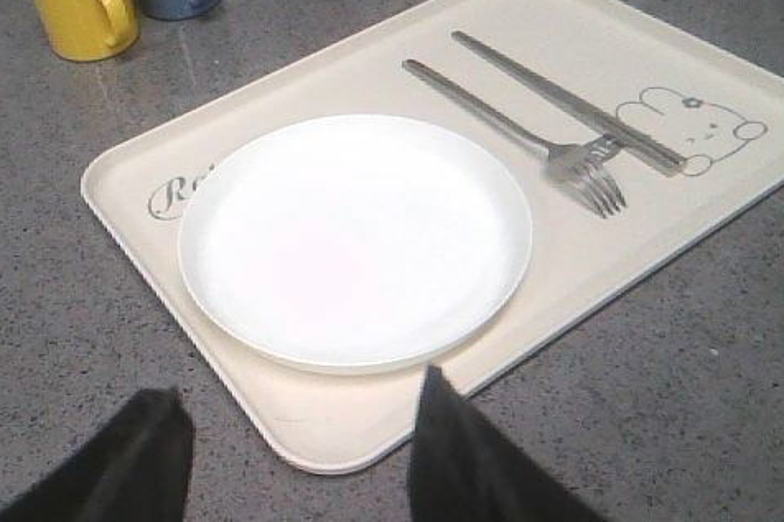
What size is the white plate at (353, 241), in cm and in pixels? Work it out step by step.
Real size ≈ 18.1 cm
Opposite edges: (180, 244), (531, 244)
Size in pixels = 531 − 180 = 351 px
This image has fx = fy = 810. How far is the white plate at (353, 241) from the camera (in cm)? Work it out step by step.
Distance from the camera = focal length × real size ÷ size in pixels = 810 × 18.1 ÷ 351 = 41.8 cm
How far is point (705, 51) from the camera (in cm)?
51.3
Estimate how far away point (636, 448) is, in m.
0.34
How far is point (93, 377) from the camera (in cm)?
39.6
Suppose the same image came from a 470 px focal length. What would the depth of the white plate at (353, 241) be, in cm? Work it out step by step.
Distance from the camera = focal length × real size ÷ size in pixels = 470 × 18.1 ÷ 351 = 24.2 cm
